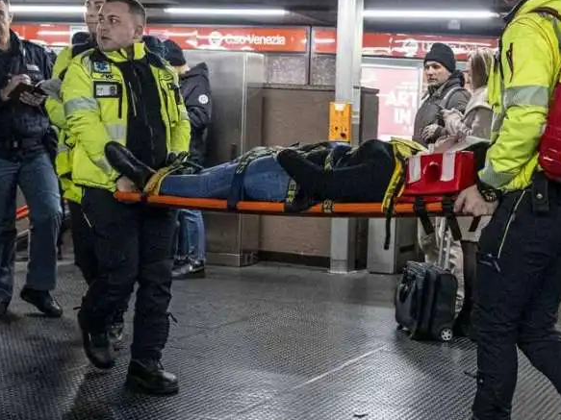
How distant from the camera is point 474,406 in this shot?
12.3ft

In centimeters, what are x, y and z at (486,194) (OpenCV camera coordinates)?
(70, -5, 360)

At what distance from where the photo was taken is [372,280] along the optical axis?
8772 millimetres

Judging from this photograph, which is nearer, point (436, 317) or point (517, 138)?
point (517, 138)

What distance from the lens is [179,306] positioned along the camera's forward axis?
7086mm

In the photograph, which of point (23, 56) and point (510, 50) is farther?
point (23, 56)

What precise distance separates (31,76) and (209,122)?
2714 mm

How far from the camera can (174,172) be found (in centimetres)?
445

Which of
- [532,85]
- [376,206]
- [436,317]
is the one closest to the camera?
[532,85]

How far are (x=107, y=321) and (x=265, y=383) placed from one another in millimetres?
782

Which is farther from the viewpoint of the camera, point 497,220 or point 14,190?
point 14,190

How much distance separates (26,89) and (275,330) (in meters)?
2.00

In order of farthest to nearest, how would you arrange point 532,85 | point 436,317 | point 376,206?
point 436,317
point 376,206
point 532,85

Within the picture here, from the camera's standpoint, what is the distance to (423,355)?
574cm

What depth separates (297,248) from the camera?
9556mm

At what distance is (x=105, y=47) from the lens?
14.9 ft

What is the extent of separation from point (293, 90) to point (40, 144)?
3646 mm

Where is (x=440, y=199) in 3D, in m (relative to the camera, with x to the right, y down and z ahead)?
(0.57, -0.04, 3.76)

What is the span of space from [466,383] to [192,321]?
2.05 m

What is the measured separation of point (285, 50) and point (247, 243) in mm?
6463

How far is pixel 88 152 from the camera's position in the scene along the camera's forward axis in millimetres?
4479

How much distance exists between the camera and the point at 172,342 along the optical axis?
587 centimetres

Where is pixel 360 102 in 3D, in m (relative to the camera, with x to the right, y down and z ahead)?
(0.70, -0.94, 9.29)
